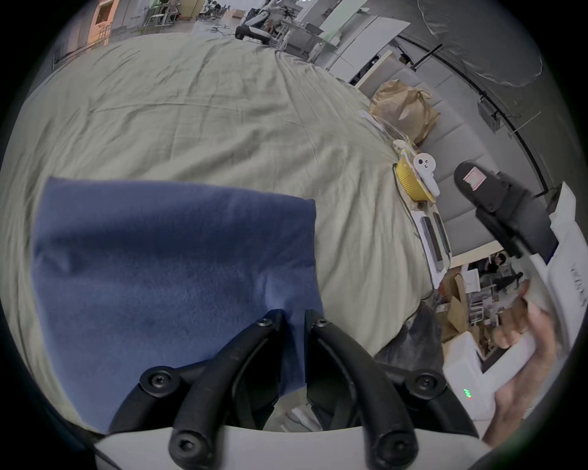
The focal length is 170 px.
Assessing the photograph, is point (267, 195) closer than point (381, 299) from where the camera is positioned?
Yes

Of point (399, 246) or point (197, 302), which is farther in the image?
point (399, 246)

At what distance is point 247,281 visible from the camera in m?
0.127

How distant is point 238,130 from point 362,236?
220 mm

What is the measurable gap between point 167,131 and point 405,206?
479mm

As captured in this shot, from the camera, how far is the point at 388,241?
0.867 feet

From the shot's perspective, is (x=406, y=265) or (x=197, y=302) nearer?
(x=197, y=302)

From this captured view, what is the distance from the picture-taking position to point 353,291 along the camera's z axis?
0.187 meters

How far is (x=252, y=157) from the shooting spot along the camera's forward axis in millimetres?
187

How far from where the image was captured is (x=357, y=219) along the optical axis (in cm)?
24.0

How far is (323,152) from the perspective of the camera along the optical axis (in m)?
0.267

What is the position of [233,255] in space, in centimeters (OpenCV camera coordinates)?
(-4.5, 1.5, 12.4)

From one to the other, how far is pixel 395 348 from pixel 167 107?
492 millimetres

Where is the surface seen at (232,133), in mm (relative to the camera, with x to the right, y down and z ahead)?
(-77, -128, 185)

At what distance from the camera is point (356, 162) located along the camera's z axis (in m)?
0.314

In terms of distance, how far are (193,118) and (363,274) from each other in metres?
0.295

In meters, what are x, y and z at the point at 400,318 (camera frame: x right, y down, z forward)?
(0.161, 0.127, 0.215)

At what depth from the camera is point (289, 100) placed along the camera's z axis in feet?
0.965

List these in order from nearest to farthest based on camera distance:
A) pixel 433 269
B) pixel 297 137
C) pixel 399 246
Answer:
pixel 297 137
pixel 399 246
pixel 433 269

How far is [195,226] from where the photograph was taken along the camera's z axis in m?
0.105

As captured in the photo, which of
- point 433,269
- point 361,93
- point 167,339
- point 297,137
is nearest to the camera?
point 167,339

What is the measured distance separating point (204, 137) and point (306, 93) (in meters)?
0.346

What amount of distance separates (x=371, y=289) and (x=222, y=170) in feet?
0.735
